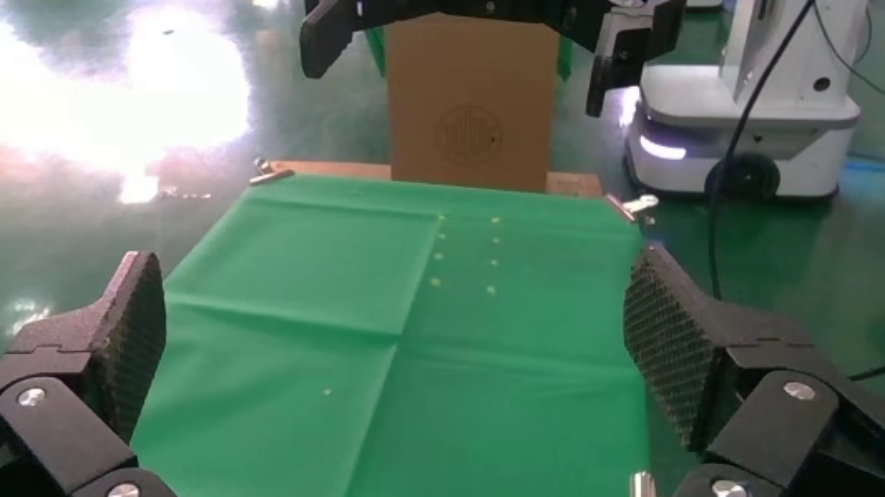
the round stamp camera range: 5 feet
